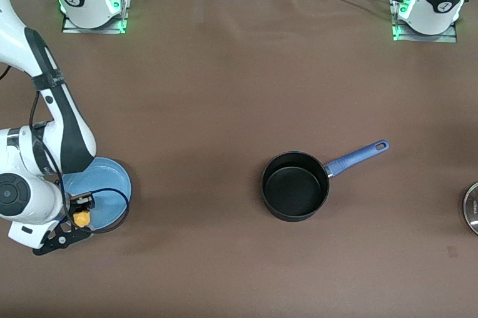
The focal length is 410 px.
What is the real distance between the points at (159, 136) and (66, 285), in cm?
45.1
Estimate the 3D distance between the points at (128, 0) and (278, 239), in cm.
88.6
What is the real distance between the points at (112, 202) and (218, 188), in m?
0.28
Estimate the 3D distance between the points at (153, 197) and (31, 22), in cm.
70.7
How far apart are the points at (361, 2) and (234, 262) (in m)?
0.90
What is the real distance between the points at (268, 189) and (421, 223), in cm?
41.0
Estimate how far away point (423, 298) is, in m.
1.00
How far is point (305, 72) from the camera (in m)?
1.21
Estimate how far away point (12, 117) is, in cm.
116.5
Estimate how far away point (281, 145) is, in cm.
113.8
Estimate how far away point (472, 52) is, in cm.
123.1
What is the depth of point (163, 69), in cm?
121.4
